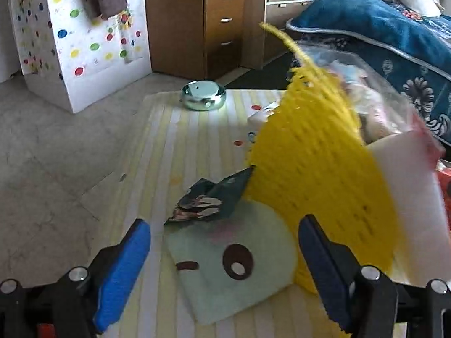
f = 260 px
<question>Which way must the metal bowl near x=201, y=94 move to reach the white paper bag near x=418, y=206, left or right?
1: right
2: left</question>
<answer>1</answer>
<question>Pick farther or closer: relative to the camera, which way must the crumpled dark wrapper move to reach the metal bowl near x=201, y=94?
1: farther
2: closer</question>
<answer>1</answer>
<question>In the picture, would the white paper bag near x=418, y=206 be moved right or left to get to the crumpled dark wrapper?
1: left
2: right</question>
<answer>1</answer>
